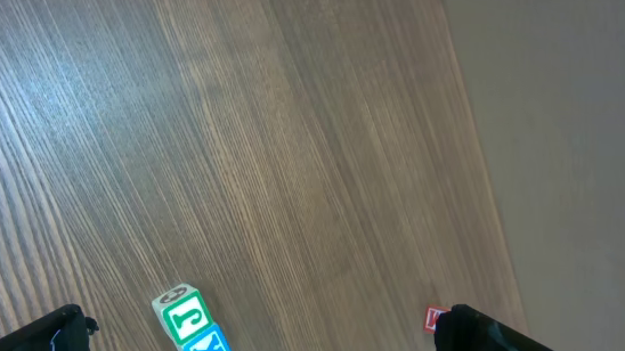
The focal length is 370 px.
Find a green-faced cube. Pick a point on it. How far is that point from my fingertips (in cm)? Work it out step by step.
Where the fingertips would meet: at (264, 324), depth ≈ 9.5 cm
Green-faced cube: at (180, 308), depth ≈ 25.8 cm
Ahead = object depth - fingertip depth = 25.8 - 9.5 = 16.3 cm
Right of the fingertips ≈ -6.0 cm
Down from the fingertips ≈ 4.6 cm
Total distance = √(ahead² + right² + down²) = √(16.3² + (-6.0)² + 4.6²) = 18.0 cm
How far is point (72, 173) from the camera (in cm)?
25.5
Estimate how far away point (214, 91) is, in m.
0.31
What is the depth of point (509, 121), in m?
0.47
